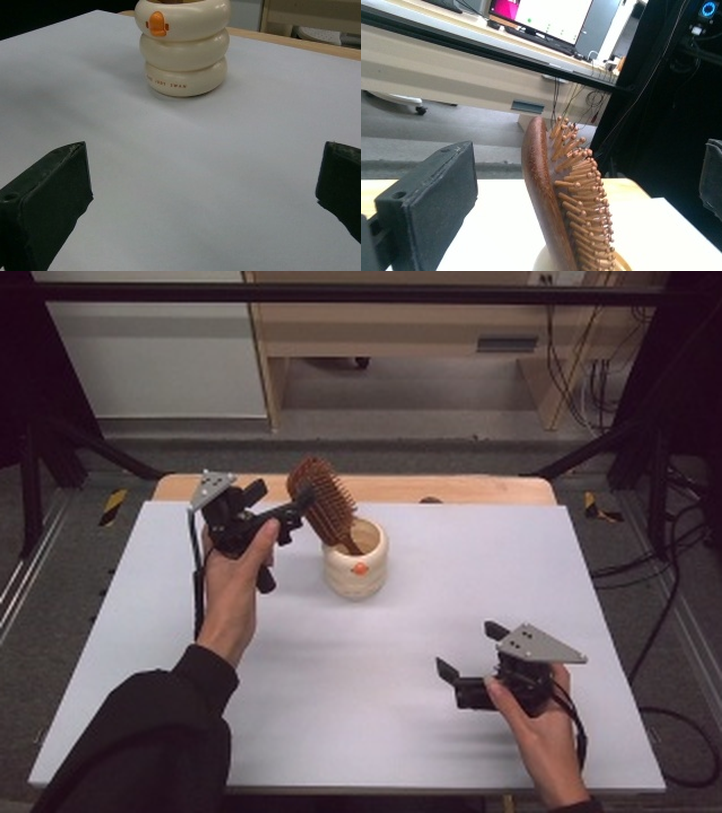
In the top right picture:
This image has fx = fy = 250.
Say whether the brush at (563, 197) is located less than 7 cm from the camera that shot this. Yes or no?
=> no
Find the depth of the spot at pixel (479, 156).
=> ~156 cm
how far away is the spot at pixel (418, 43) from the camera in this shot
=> ~114 cm
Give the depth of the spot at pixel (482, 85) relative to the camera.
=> ~136 cm
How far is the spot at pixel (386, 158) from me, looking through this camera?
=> ~128 cm
